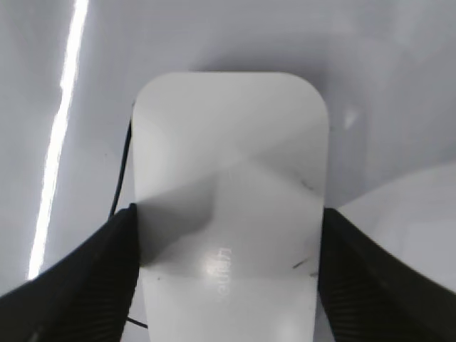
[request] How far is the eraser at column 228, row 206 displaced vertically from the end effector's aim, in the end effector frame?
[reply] 1.5 cm up
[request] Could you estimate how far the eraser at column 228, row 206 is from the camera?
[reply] Approx. 10.7 cm
